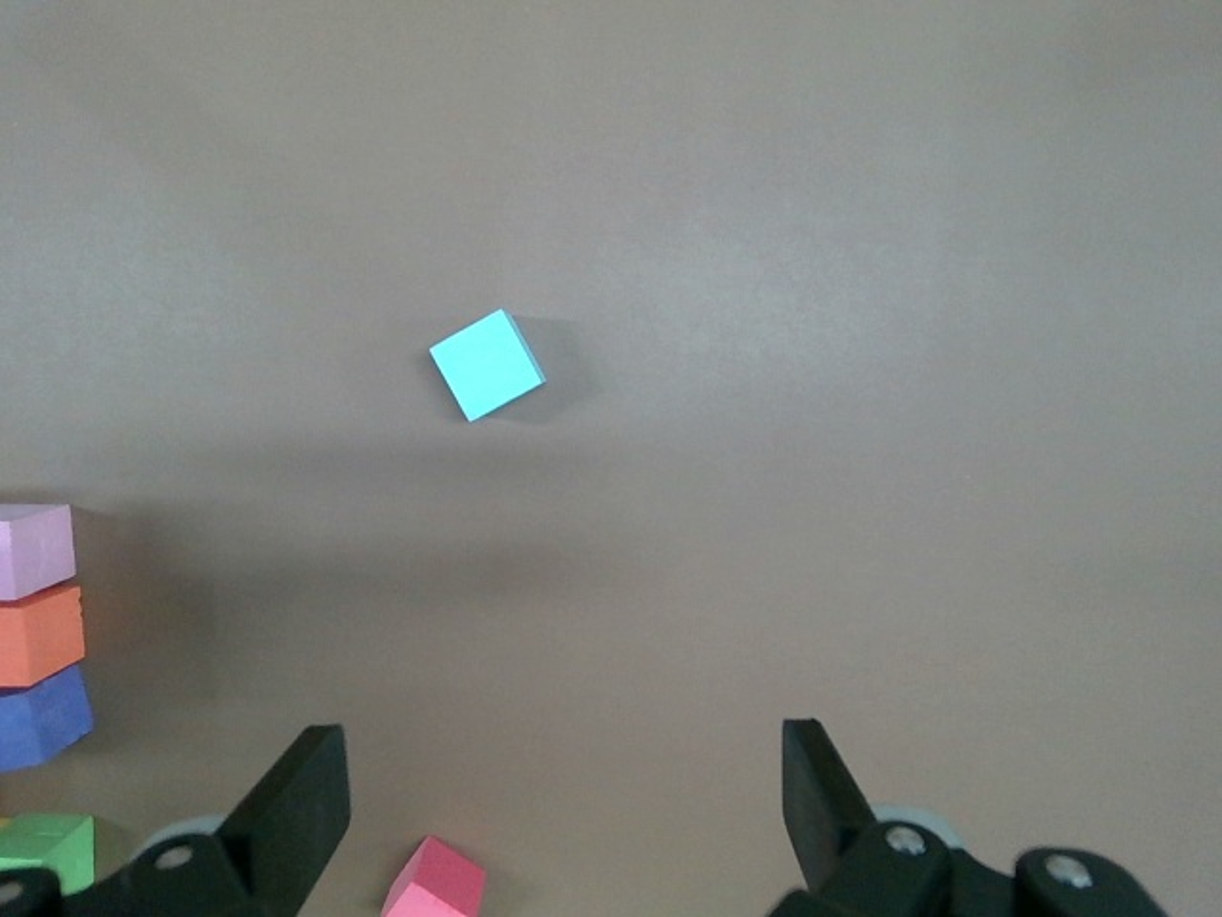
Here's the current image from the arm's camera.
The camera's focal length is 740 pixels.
**Question:** Exceeds 0.028 m in width: the blue block at (485,362)? Write 1 for yes and 0 for no.
**Answer:** 1

**Question:** Camera distance of the pink block at (440,883) in m? Just the number.
**Answer:** 0.591

**Question:** What's the camera's distance to the purple block at (35,533) in m? Just the number.
**Answer:** 0.557

**Question:** At what distance from the camera does the blue block at (485,362) appear in m? Just the number.
**Answer:** 0.517

